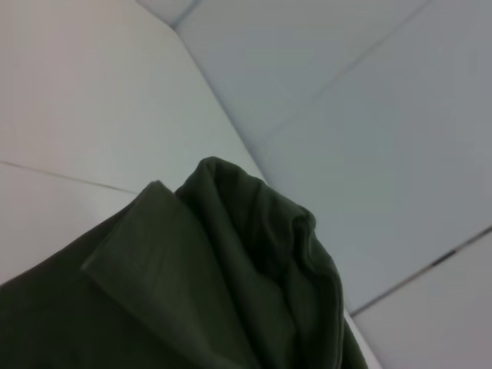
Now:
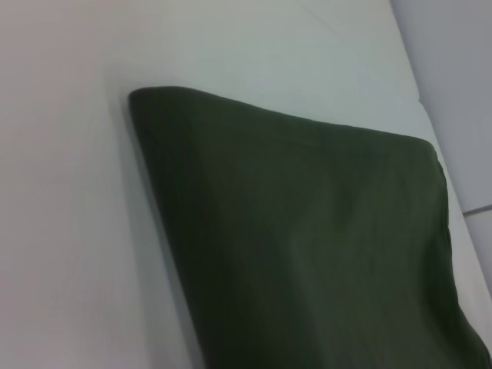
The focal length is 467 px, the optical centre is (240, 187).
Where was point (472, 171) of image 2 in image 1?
[346, 279]
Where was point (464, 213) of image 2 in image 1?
[351, 314]
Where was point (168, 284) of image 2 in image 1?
out of view
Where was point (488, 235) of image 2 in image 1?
[374, 331]
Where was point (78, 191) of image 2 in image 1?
out of view
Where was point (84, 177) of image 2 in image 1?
out of view
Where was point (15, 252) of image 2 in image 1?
out of view
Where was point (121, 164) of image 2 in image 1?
out of view
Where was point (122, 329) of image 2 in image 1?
out of view
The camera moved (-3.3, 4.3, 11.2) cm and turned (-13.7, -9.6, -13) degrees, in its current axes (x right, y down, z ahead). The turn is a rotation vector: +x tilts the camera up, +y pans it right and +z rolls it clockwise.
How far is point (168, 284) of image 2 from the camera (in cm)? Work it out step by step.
Match in image 1: out of view, so can't triangulate
Depth by eye ≈ 19.0 cm
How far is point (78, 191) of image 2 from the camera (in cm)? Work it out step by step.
Match in image 1: out of view, so can't triangulate
Depth by eye ≈ 17.1 cm
